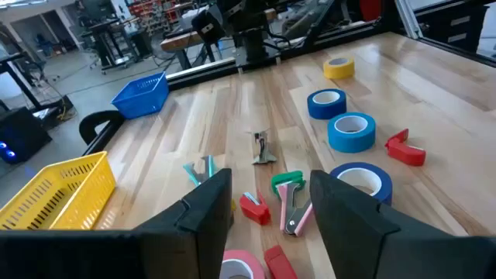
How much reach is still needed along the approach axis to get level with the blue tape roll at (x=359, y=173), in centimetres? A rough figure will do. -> 14
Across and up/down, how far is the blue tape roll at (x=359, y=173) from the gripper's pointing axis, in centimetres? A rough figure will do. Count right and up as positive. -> [11, -7]
